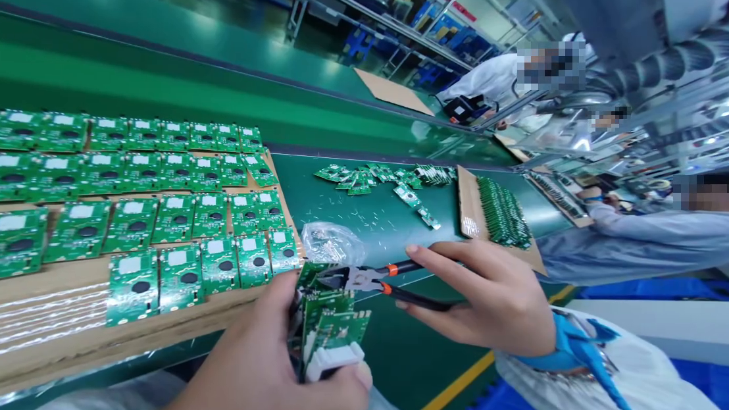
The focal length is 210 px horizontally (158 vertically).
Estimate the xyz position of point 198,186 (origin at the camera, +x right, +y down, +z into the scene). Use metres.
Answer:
(-0.193, -0.028, 0.207)

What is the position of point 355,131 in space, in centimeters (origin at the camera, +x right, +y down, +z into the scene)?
(-4.3, -41.4, 89.0)

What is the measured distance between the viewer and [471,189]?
2.430 ft

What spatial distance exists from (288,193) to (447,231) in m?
0.407

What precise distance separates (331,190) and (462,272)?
289 mm

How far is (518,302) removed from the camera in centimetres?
15.5

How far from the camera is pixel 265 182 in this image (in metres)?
0.262

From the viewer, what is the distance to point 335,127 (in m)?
0.783

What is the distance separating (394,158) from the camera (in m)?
0.612

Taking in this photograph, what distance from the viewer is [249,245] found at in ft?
0.670

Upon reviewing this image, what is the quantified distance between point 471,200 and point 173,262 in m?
0.722

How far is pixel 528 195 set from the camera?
4.158 feet

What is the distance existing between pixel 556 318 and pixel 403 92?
1.144 meters

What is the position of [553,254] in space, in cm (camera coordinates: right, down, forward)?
(140.0, 49.7, 194.4)

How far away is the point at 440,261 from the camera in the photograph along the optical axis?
0.548 ft

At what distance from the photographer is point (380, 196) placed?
47.2cm

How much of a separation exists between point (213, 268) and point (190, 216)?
0.076 meters
